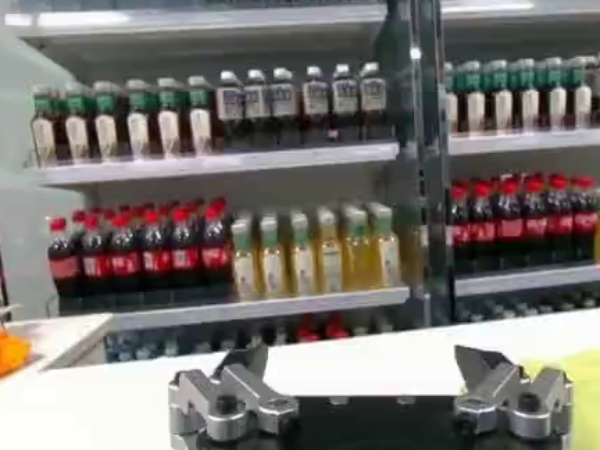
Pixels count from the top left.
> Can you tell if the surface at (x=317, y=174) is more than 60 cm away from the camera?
Yep
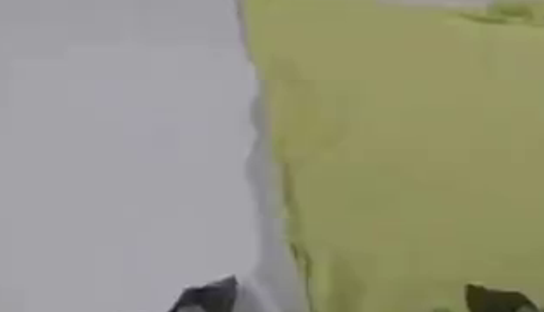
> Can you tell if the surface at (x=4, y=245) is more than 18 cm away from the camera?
Yep
